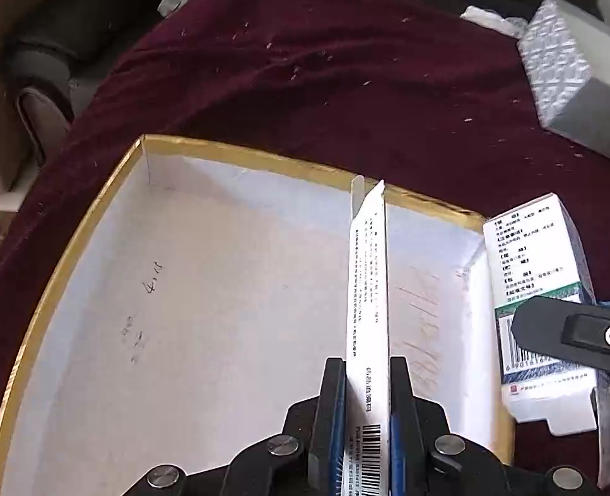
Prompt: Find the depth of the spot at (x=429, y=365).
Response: Somewhere near 7.8 in.

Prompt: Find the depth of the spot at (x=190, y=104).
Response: Somewhere near 11.0 in.

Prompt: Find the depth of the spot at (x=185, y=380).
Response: Somewhere near 7.1 in.

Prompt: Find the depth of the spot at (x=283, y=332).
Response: Somewhere near 7.9 in.

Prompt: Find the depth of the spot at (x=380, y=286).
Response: Somewhere near 3.8 in.

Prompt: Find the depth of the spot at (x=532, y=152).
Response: Somewhere near 12.9 in.

